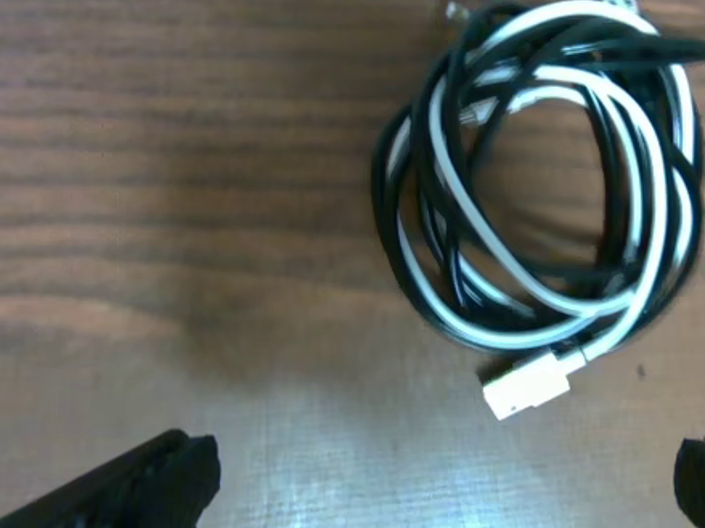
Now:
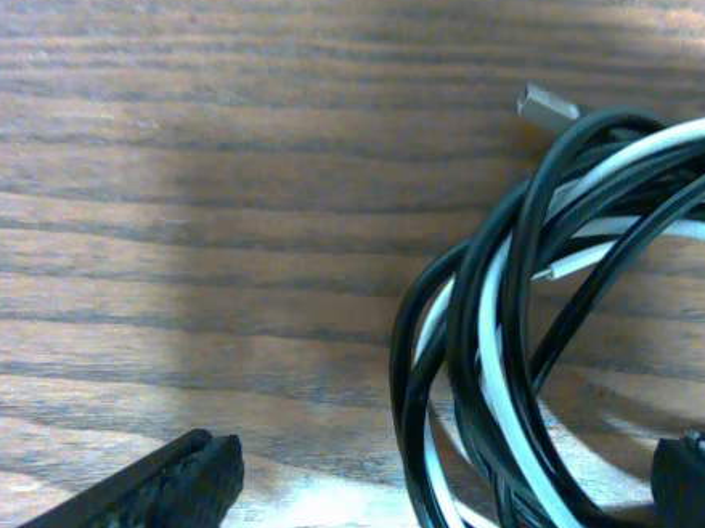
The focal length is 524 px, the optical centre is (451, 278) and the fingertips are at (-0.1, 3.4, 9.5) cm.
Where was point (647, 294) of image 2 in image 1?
[541, 150]
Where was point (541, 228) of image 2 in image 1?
[463, 73]
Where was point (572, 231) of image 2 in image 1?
[481, 76]
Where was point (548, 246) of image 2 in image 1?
[467, 86]
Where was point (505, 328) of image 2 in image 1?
[447, 132]
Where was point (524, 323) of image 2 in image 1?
[458, 132]
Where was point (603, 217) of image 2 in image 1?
[500, 74]
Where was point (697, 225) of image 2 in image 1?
[556, 68]
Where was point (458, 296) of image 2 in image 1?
[415, 122]
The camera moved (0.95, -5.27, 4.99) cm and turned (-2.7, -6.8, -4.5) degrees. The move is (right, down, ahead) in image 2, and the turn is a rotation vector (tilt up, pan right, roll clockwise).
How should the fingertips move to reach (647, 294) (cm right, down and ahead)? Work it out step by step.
In image 1: (541, 150)
Lens distortion: small
Without the rotation = (541, 150) rotated by (2.7, 6.8, 4.5) degrees = (620, 130)
Parallax in y = 130 − 294 = -164 px
Pixels from centre = 130 − 278 = -148 px
Depth = (focal length × move down − pixels from centre × move ahead) / parallax = (524 × (-5.27) − (-148) × 4.99) / (-164) = (-2761.48 − (-738.52)) / (-164) = -2022.96 / (-164) = 12.3 cm
Right of the camera = (x − centre x) × depth / focal length = (647 − 451) × 12.3 / 524 = 4.6 cm
Down from the camera = (y − centre y) × depth / focal length = (294 − 278) × 12.3 / 524 = 0.4 cm
From the fingertips = (right, down, depth) − fingertips = (4.6, 0.4, 12.3) − (-0.1, 3.4, 9.5) = (4.7, -3.0, 2.8) cm
Would the fingertips close on that exact spot? no
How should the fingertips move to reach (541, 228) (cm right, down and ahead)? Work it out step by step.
In image 1: (463, 73)
Lens distortion: small
Without the rotation = (463, 73) rotated by (2.7, 6.8, 4.5) degrees = (544, 45)
Parallax in y = 45 − 228 = -183 px
Pixels from centre = 45 − 278 = -233 px
Depth = (focal length × move down − pixels from centre × move ahead) / parallax = (524 × (-5.27) − (-233) × 4.99) / (-183) = (-2761.48 − (-1162.67)) / (-183) = -1598.81 / (-183) = 8.7 cm
Right of the camera = (x − centre x) × depth / focal length = (541 − 451) × 8.7 / 524 = 1.5 cm
Down from the camera = (y − centre y) × depth / focal length = (228 − 278) × 8.7 / 524 = -0.8 cm
From the fingertips = (right, down, depth) − fingertips = (1.5, -0.8, 8.7) − (-0.1, 3.4, 9.5) = (1.6, -4.2, -0.8) cm
Would the fingertips close on that exact spot? no
